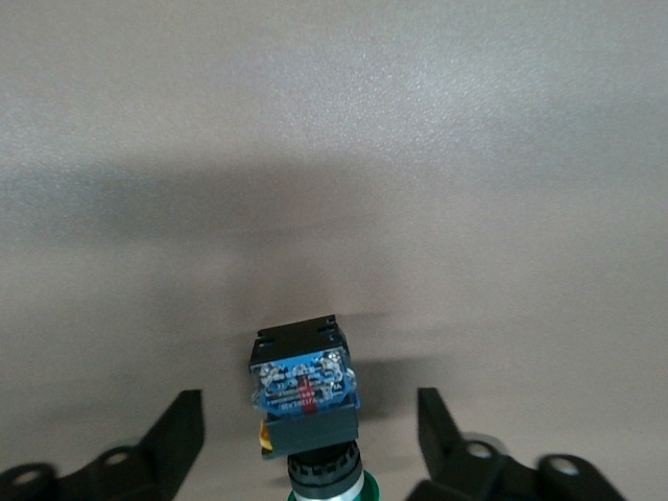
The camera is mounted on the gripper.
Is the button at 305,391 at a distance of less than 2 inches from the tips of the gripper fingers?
Yes.
